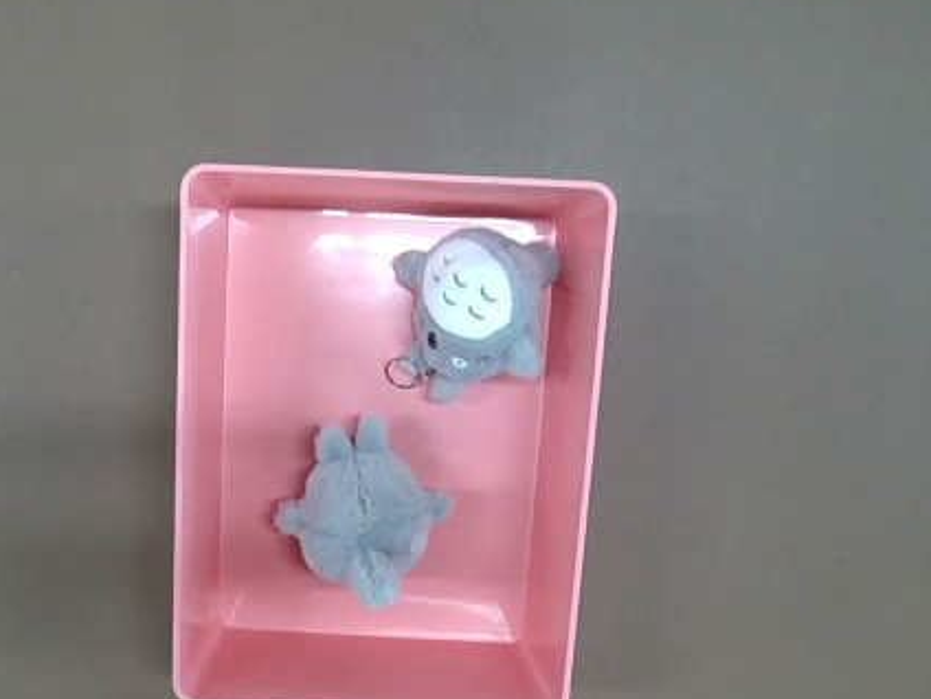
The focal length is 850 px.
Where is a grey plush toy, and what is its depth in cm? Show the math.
Pixel: (363, 517)
Opposite edges: (320, 576), (394, 456)
Size in pixels = √((394 - 320)² + (576 - 456)²) = 141 px
Physical size ≈ 9.0 cm
Depth = focal length · physical size / size in pixels = 850 · 9.0 / 141 = 54.3 cm
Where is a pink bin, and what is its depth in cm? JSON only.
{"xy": [293, 306], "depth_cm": 57.6}
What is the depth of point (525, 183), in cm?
46.5
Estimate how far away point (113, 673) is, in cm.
62.1
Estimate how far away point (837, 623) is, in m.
0.599
